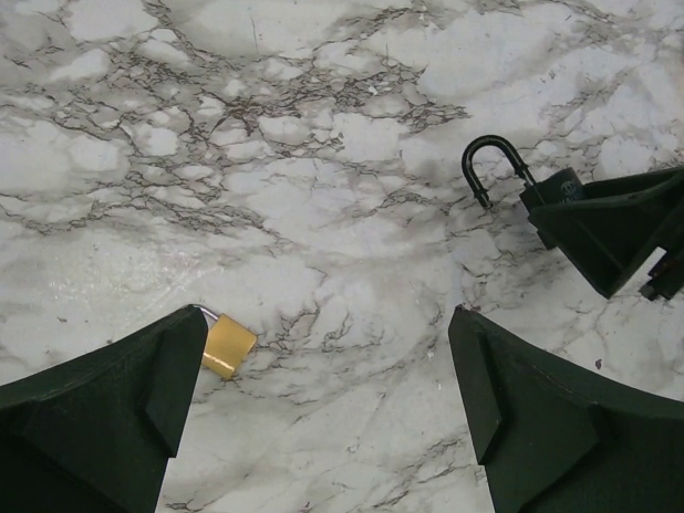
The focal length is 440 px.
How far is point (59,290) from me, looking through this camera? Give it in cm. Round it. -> 29
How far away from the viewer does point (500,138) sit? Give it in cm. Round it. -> 33
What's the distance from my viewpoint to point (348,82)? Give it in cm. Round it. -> 36
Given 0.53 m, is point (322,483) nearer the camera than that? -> Yes
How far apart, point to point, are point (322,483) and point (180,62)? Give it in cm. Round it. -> 33
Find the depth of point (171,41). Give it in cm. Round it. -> 33
